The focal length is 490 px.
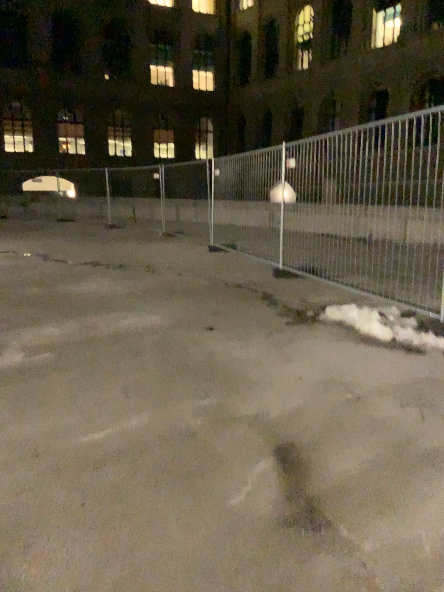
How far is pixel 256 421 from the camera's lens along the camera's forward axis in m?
2.78

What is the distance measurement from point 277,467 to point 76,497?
36.2 inches

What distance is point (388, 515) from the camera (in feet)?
6.66

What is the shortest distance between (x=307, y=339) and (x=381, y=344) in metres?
0.62

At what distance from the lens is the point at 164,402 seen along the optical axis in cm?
303

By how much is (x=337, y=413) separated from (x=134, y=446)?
118 centimetres

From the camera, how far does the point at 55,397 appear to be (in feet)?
10.2

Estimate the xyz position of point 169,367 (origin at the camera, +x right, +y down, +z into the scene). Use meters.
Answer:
(-0.38, 0.57, 3.62)

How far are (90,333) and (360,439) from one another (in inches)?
109

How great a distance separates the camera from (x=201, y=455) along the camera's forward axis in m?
2.43

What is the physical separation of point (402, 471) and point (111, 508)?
1.35m

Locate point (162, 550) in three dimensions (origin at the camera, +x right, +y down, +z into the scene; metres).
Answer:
(-0.22, 0.97, 1.83)

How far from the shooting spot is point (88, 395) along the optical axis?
10.3ft

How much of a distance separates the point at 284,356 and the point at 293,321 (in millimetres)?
1123

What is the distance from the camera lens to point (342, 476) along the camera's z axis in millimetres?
2275

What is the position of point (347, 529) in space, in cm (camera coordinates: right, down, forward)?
(50, 95, 195)

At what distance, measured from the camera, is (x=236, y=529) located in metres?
1.94

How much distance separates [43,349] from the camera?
13.4 ft
